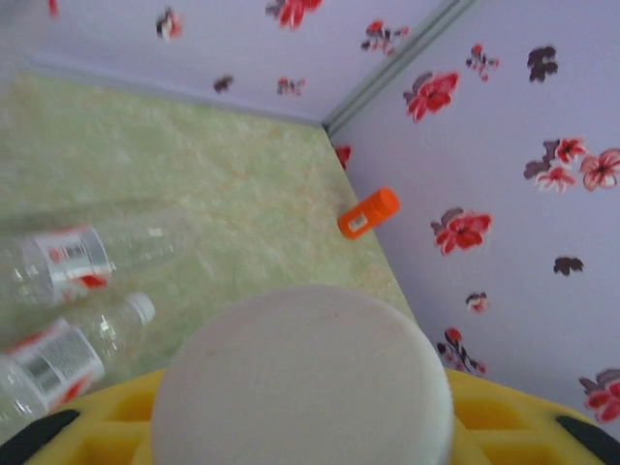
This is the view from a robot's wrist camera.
shallower of point [458, 73] and point [125, 52]: point [125, 52]
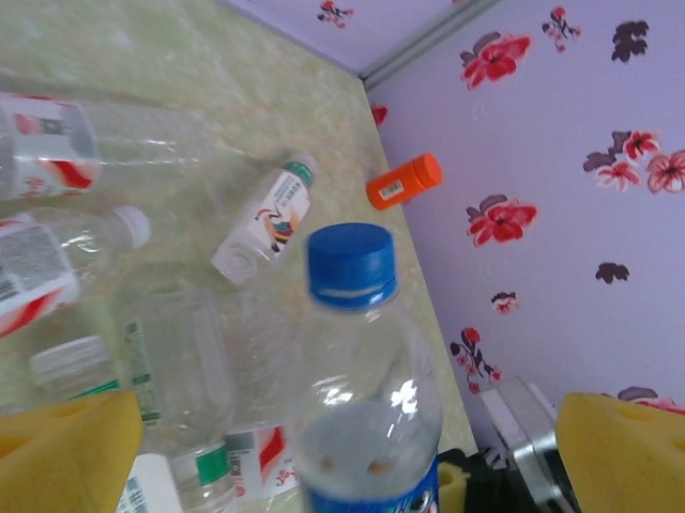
shallower of point [545, 388] and point [124, 59]: point [124, 59]
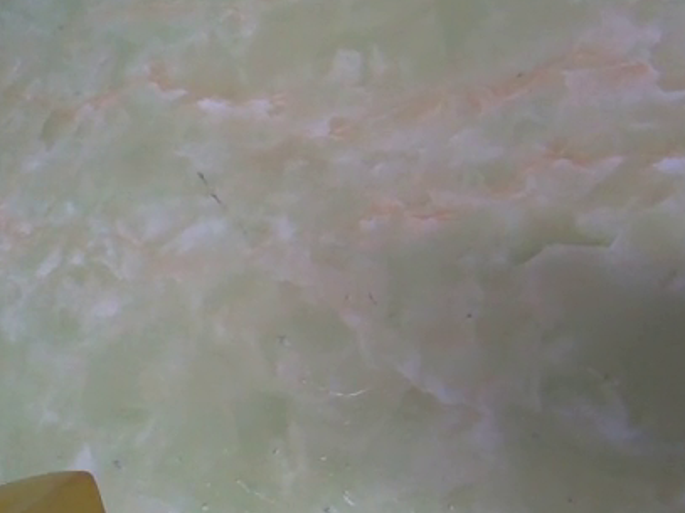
shallower of point [445, 202] and point [116, 254]: point [445, 202]
